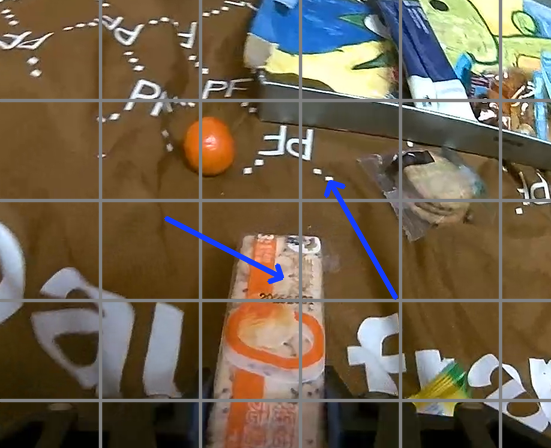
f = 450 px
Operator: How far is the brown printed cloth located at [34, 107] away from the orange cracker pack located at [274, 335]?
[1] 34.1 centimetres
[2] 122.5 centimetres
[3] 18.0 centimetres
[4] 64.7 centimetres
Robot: 3
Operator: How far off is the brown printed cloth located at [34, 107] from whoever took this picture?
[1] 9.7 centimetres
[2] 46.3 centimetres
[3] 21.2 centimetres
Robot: 3
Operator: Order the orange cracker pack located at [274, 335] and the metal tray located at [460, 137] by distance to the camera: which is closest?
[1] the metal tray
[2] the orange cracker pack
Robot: 2
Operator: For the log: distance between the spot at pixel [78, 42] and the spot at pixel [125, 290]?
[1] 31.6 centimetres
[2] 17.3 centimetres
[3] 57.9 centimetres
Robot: 2
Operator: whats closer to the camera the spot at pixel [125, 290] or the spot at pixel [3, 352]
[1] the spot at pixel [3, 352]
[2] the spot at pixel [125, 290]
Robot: 1
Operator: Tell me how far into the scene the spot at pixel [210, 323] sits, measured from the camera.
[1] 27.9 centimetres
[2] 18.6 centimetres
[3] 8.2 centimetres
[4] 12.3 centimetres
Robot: 2
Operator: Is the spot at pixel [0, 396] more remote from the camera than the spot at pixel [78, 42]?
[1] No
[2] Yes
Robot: 1
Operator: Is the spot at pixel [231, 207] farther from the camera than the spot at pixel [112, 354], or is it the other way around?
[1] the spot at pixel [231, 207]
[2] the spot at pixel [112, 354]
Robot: 1
